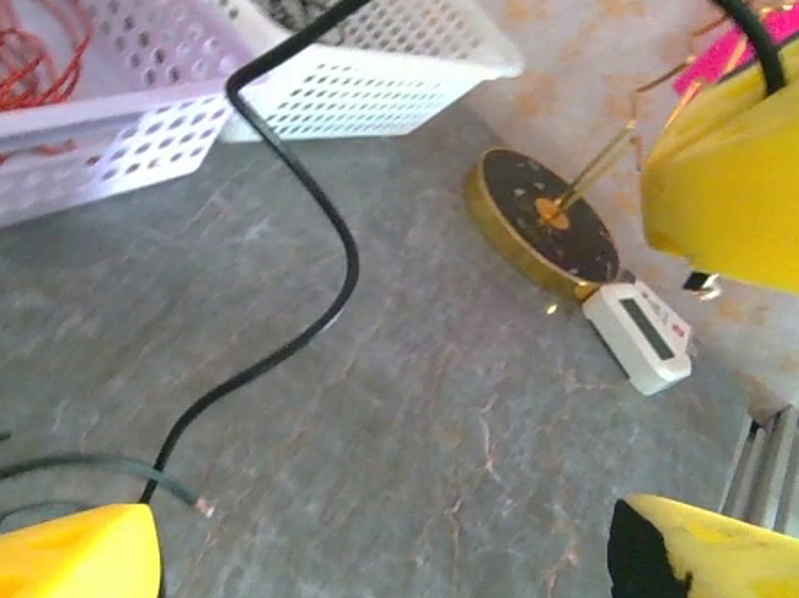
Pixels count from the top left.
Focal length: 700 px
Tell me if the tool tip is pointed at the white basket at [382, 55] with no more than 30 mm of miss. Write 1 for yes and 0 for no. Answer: 1
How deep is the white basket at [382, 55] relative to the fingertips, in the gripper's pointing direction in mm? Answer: 348
